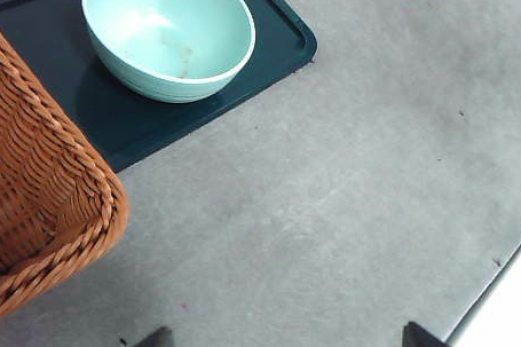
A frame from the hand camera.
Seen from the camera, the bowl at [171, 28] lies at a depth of 430 mm.
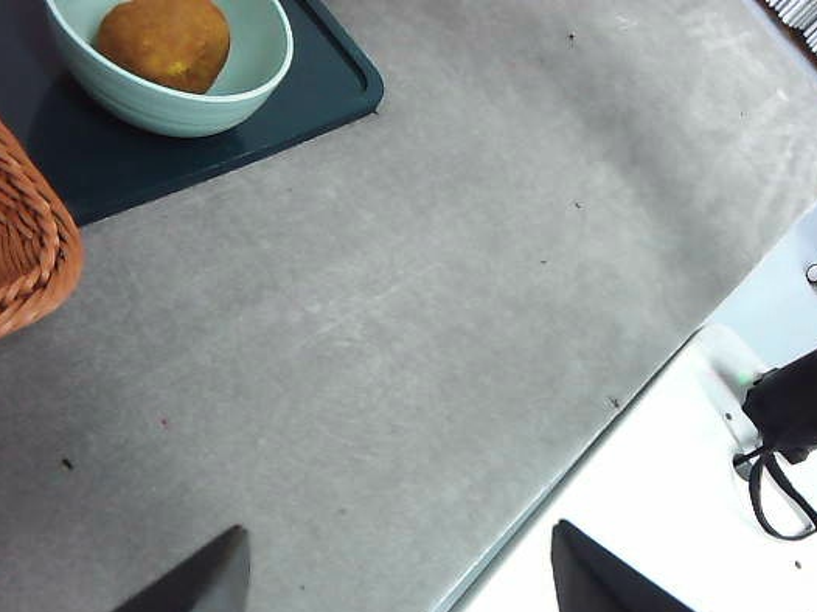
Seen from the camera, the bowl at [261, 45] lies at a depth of 390 mm.
